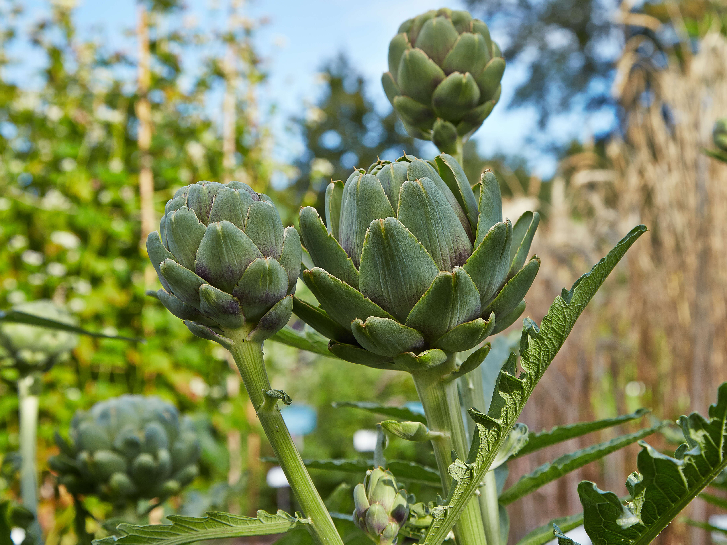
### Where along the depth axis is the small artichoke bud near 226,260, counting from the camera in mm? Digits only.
439

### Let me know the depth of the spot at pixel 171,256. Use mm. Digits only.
453

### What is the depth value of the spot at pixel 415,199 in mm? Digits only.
447

